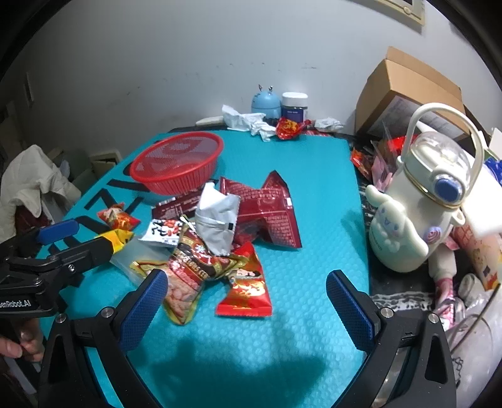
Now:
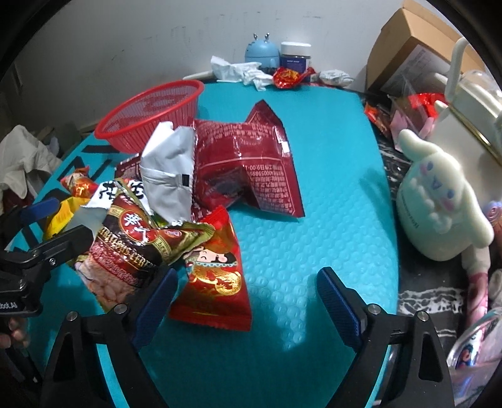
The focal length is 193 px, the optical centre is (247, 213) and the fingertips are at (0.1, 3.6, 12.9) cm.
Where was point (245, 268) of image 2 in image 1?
[265, 281]
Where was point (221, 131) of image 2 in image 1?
[249, 194]
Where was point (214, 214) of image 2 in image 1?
[244, 247]
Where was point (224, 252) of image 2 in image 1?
[252, 270]
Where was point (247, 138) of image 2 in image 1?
[266, 199]
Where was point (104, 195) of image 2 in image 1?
[155, 231]
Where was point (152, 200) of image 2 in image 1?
[203, 237]
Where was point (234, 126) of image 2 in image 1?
[258, 191]
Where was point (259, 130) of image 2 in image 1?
[273, 193]
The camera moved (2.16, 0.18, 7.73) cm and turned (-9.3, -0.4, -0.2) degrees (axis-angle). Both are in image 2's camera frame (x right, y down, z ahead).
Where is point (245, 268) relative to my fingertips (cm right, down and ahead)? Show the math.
Match in image 1: (265, 281)
Lens distortion: too large to triangulate
Estimated depth ≈ 13.2 cm
Right of the camera ≈ -0.2 cm
Down from the camera ≈ 3.9 cm
From the fingertips = (right, down, depth) - fingertips = (-0.2, 3.9, 13.2) - (0.1, 3.6, 12.9) = (-0.3, 0.3, 0.3) cm
Would the fingertips close on that exact spot? yes
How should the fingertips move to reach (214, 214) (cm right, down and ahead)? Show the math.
Match in image 1: (244, 247)
Lens distortion: small
Corrected for the turn = (244, 247) rotated by (9.3, 0.4, 0.2) degrees = (245, 215)
Shift in x = 245 - 214 = 31 px
Pixels from centre = 245 - 247 = -2 px
Depth = (focal length · move right - pixels from centre · move ahead) / shift = (193 · 2.16 - (-2) · 7.73) / 31 = (416.88 - (-15.46)) / 31 = 432.34 / 31 = 13.9 cm
Right of the camera = (x - centre x) · depth / focal length = (214 - 247) · 13.9 / 193 = -2.4 cm
Down from the camera = (y - centre y) · depth / focal length = (214 - 213) · 13.9 / 193 = 0.1 cm
From the fingertips = (right, down, depth) - fingertips = (-2.4, 0.1, 13.9) - (0.1, 3.6, 12.9) = (-2.5, -3.5, 1.0) cm
Would the fingertips close on that exact spot? no
